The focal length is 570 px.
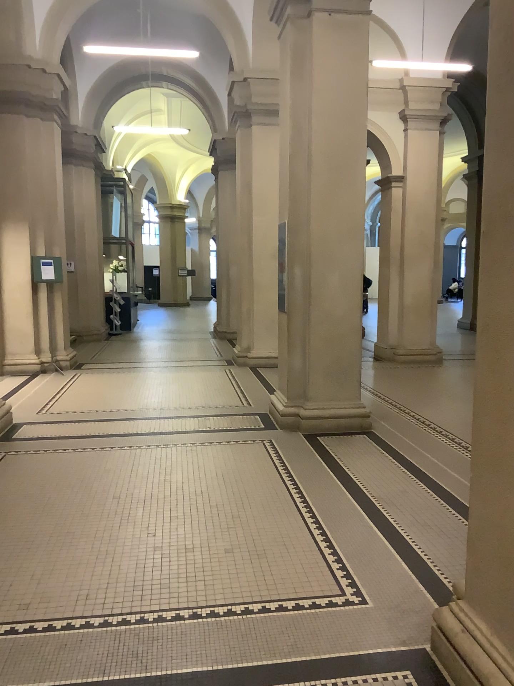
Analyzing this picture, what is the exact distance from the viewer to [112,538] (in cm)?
330

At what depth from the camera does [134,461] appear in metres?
4.66

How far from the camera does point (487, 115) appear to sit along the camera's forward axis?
2010 mm

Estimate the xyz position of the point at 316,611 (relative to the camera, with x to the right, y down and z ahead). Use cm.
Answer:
(27, 126, 261)

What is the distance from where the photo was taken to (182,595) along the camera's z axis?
274 cm

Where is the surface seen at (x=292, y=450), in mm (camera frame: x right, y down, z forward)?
(313, 1001, 4973)

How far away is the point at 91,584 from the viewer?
111 inches

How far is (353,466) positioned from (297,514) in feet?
3.41

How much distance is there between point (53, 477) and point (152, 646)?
2.21 metres

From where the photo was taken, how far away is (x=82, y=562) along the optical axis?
303cm

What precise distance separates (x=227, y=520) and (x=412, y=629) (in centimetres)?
139

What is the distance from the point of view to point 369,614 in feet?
8.50

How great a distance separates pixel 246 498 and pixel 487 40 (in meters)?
3.01

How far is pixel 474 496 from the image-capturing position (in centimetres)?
217

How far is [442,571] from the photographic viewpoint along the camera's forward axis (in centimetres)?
298

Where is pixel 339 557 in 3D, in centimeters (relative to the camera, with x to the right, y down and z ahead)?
(46, 120, 309)
